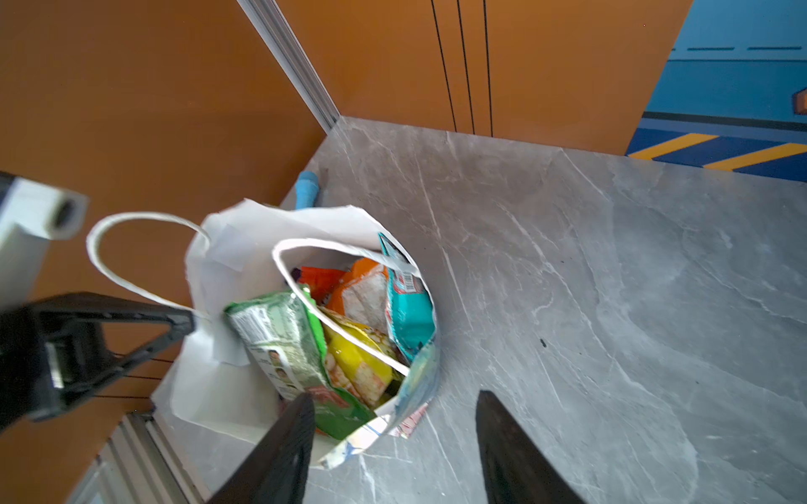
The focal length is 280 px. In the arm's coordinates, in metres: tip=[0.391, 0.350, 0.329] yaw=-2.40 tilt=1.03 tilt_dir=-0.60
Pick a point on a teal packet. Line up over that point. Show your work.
Teal packet: pixel (410, 322)
Where the gripper would land: (479, 414)
Offset right in the image ≈ -0.034 m
Offset up in the image ≈ 0.065 m
Image right, in the arm's axes = (cos(yaw), sin(yaw)) = (cos(-2.40), sin(-2.40)) = (-0.737, -0.675)
Image up, in the arm's axes = (-sin(yaw), cos(yaw)) = (0.675, -0.737)
Move = offset right * image right + offset up * image up = -0.034 * (-0.737, -0.675) + 0.065 * (0.675, -0.737) = (0.069, -0.025) m
Goal = tip + move = (0.391, 0.350) + (0.069, -0.025) = (0.460, 0.325) m
Length of the move = sqrt(0.069^2 + (-0.025)^2) = 0.073 m
Lined up before the move (within 0.02 m)? 0.073 >= 0.02, so no
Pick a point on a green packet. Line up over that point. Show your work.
Green packet: pixel (275, 326)
Where the gripper would land: (479, 414)
Offset right in the image ≈ -0.139 m
Offset up in the image ≈ 0.060 m
Image right, in the arm's axes = (cos(yaw), sin(yaw)) = (cos(-2.40), sin(-2.40)) = (-0.737, -0.675)
Image up, in the arm's axes = (-sin(yaw), cos(yaw)) = (0.675, -0.737)
Move = offset right * image right + offset up * image up = -0.139 * (-0.737, -0.675) + 0.060 * (0.675, -0.737) = (0.143, 0.050) m
Goal = tip + move = (0.391, 0.350) + (0.143, 0.050) = (0.534, 0.400) m
Length of the move = sqrt(0.143^2 + 0.050^2) = 0.151 m
Lined up before the move (within 0.02 m)? 0.151 >= 0.02, so no
